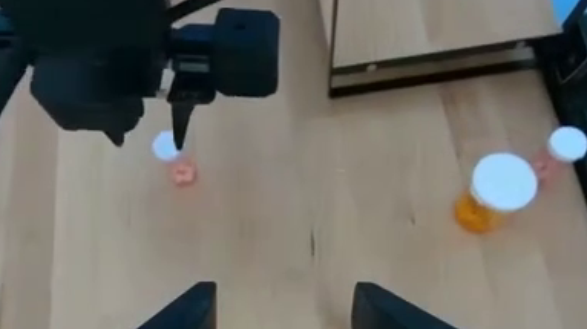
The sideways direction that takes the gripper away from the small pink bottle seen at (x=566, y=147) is left.
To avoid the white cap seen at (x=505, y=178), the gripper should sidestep left.
